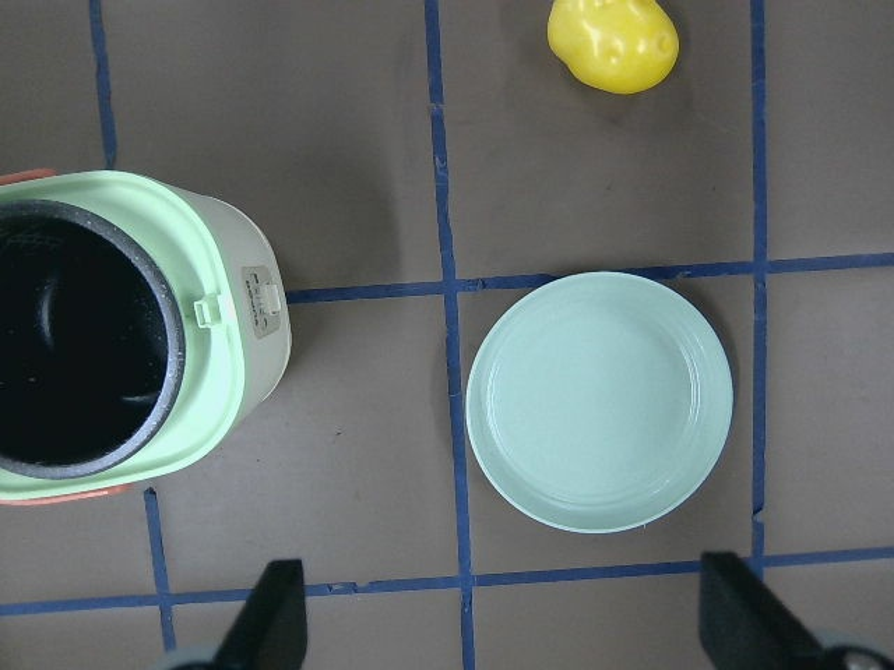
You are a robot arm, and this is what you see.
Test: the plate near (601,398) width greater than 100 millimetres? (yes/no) Yes
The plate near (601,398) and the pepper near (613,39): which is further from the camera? The plate is further away.
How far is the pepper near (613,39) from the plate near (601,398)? Straight line: 258 millimetres.
